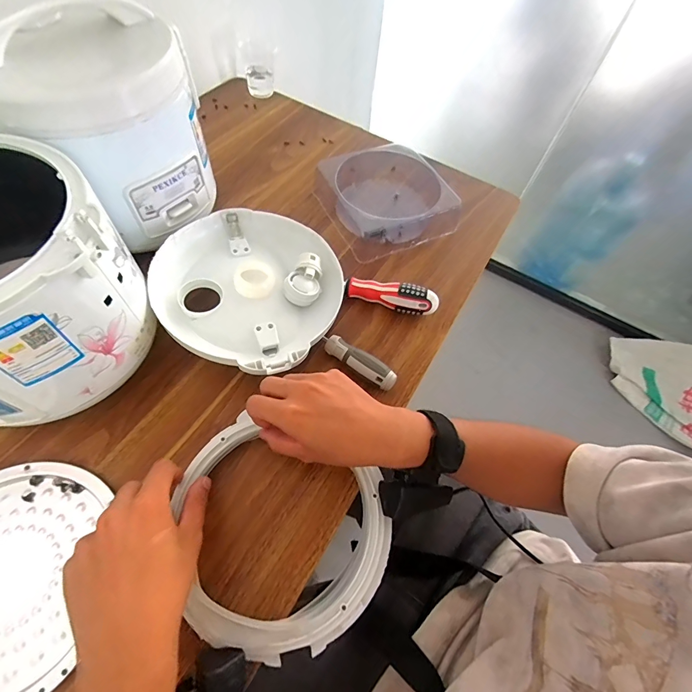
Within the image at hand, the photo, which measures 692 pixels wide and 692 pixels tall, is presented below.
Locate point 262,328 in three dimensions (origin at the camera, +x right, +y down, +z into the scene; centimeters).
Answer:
(-9.1, -1.9, 39.5)

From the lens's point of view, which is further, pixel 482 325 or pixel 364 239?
pixel 482 325

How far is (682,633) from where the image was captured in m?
0.21

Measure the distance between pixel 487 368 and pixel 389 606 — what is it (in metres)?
1.20

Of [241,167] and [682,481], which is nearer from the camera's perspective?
[682,481]

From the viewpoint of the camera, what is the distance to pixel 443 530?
1.552 feet

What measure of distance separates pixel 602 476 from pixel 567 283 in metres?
1.30

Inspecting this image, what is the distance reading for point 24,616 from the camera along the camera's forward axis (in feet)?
0.94

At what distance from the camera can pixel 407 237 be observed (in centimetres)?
54.5

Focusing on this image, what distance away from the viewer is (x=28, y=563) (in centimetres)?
30.3

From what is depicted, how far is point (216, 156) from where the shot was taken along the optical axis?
0.61 metres

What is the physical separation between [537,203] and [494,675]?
1327 millimetres

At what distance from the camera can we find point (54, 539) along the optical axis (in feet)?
1.03

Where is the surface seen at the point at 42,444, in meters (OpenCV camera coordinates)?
(-0.294, 0.095, 0.351)

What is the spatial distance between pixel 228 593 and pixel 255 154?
0.62 m

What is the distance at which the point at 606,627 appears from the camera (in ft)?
0.83

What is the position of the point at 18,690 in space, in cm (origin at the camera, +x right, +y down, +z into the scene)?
(-23.9, 25.1, 26.5)

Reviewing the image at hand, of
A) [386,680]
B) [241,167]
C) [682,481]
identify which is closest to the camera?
[682,481]

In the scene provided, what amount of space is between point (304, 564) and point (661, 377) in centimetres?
147.9

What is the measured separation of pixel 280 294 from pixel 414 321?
0.17m

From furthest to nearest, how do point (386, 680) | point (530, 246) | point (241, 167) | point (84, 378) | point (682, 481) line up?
1. point (530, 246)
2. point (241, 167)
3. point (386, 680)
4. point (84, 378)
5. point (682, 481)

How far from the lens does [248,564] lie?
319 millimetres

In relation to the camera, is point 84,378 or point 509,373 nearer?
point 84,378
